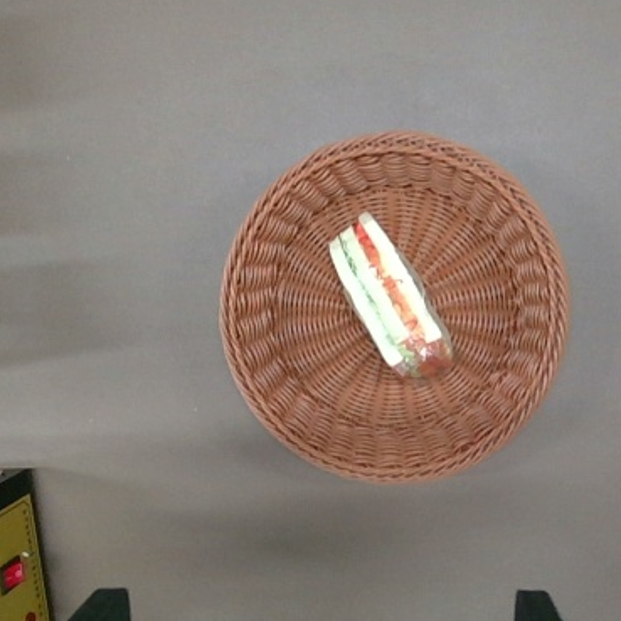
Distance, the sandwich at (391, 297) to the basket at (270, 297) in cm? Just the number. 13.8
As seen in the photo, which lies farther from the camera: the sandwich at (391, 297) or the basket at (270, 297)? basket
need width of the basket at (270, 297)
In cm, please. Just the number. 29.2
